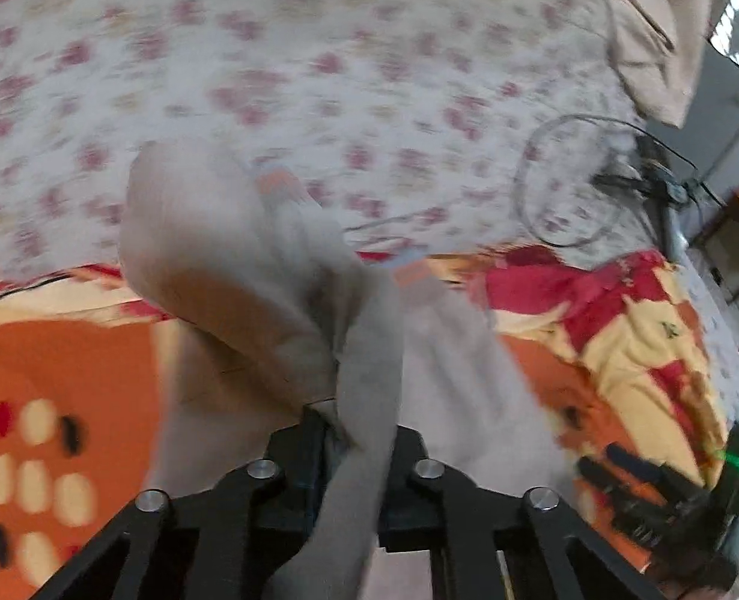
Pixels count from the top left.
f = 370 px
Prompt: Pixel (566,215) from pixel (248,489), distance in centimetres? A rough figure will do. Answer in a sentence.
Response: Measured point to point, pixel (566,215) and pixel (248,489) are 68 cm apart.

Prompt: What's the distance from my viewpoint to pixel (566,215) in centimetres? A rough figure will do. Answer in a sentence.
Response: The estimated depth of pixel (566,215) from the camera is 59 cm.

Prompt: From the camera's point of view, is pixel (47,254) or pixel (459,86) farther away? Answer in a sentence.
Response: Ranking pixel (459,86) and pixel (47,254) by depth, the farther comes out as pixel (459,86).

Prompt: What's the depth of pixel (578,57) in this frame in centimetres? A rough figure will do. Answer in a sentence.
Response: Seen from the camera, pixel (578,57) lies at a depth of 46 cm.

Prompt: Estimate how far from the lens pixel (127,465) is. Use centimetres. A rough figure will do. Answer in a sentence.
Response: From the viewpoint of this photo, pixel (127,465) is 21 cm away.

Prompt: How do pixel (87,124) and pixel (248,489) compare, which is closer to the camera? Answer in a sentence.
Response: Of pixel (87,124) and pixel (248,489), the shallower in depth is pixel (248,489).

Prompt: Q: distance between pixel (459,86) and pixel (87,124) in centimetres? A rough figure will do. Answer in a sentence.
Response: From pixel (459,86) to pixel (87,124) it is 46 cm.

